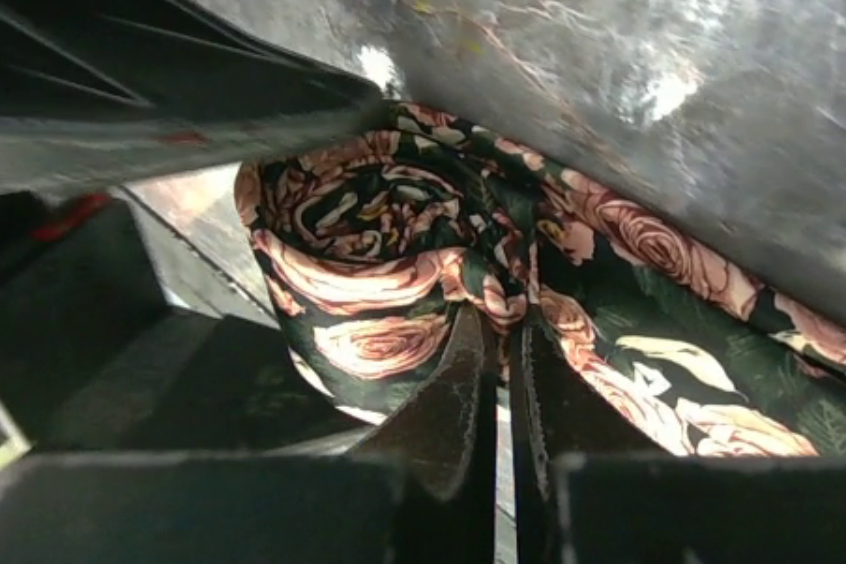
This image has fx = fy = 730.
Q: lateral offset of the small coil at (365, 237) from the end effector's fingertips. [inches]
Left: 1.1in.

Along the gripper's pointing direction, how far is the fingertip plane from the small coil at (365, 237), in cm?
0.7cm.

